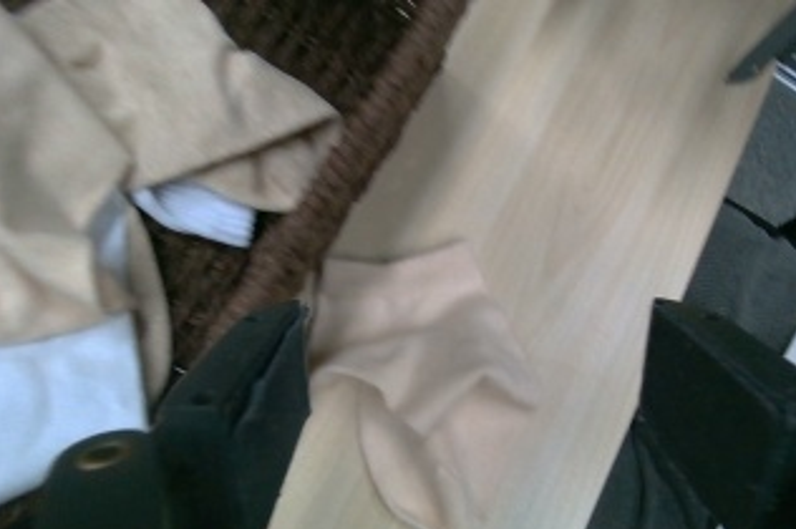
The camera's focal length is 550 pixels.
the beige sock physical width: 3 in
the beige sock maximum length: 5 in
camera depth of the beige sock: 10 in
